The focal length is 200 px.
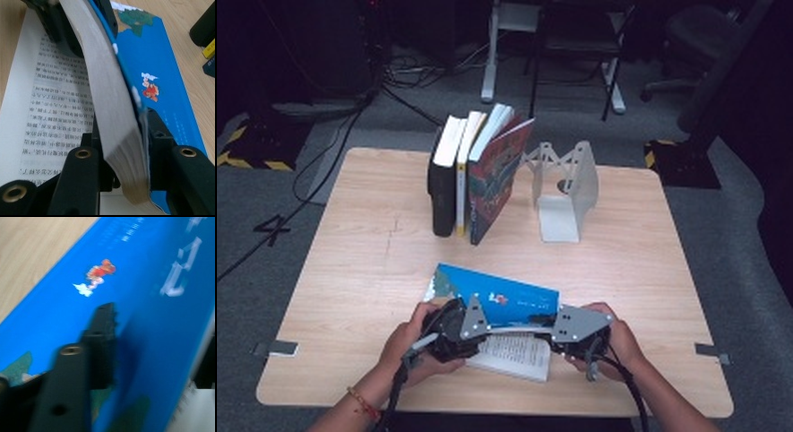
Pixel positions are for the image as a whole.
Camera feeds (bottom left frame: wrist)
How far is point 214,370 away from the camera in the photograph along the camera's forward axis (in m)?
0.075

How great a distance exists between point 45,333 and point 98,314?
0.064m

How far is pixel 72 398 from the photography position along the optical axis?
0.055 m

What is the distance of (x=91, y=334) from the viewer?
8.2 centimetres

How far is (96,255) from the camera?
0.160 metres

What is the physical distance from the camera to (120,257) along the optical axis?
0.504ft

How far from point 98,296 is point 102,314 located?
0.155ft

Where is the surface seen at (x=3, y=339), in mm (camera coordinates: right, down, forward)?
(-79, 11, 160)

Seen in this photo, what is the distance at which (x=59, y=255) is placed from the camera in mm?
225

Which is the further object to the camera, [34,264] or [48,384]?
[34,264]

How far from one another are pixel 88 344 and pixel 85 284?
8.0cm

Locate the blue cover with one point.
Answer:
(154, 271)

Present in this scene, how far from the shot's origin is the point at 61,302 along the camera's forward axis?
0.154m

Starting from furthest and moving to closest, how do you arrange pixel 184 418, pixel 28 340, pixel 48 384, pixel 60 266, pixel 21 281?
pixel 21 281
pixel 60 266
pixel 28 340
pixel 184 418
pixel 48 384

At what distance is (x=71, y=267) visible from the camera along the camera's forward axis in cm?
16.5

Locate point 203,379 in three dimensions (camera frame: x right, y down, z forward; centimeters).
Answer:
(4.0, 2.3, 7.7)

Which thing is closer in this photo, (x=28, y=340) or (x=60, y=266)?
(x=28, y=340)

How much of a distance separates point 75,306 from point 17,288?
0.112 m
